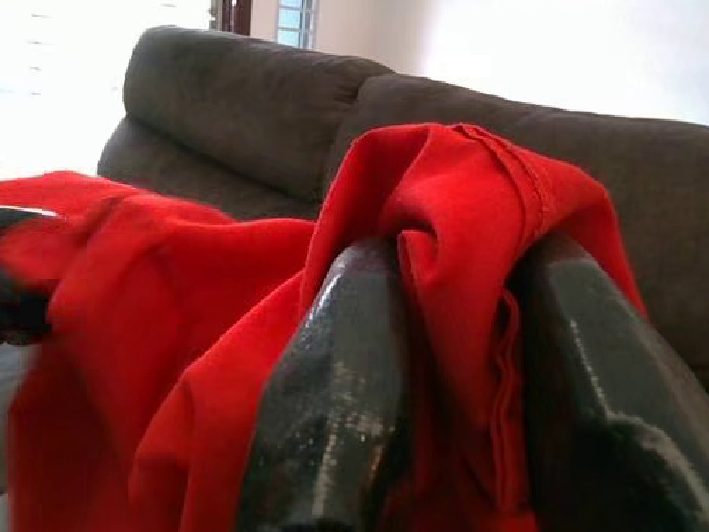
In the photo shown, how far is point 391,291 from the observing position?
6.7 centimetres

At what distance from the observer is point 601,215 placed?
0.276ft

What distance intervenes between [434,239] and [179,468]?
0.06m

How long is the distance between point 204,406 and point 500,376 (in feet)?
0.14

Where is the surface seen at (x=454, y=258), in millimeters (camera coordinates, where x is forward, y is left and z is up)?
(67, -12, 1)

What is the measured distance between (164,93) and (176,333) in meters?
0.90

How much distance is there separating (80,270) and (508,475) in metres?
0.12

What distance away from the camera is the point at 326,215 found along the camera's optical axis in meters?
0.10

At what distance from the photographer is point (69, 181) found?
209 millimetres

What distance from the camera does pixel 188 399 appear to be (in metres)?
0.09

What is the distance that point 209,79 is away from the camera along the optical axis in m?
0.86

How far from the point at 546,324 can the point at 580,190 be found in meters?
0.03

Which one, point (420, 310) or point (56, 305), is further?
point (56, 305)

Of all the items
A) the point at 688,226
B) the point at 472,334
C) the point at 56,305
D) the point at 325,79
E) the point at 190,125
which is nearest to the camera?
the point at 472,334

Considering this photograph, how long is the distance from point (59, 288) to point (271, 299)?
0.07m

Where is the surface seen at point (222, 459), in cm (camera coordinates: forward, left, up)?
(8.3, 1.9, -2.8)

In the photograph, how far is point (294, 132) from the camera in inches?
30.51

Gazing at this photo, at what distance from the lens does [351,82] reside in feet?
2.44

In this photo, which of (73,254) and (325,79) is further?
(325,79)

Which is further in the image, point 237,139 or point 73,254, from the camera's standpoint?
point 237,139

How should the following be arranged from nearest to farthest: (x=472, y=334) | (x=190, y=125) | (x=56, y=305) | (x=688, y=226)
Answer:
(x=472, y=334) < (x=56, y=305) < (x=688, y=226) < (x=190, y=125)

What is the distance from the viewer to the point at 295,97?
0.77 meters

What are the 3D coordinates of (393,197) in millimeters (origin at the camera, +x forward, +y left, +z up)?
(84, -6, 10)
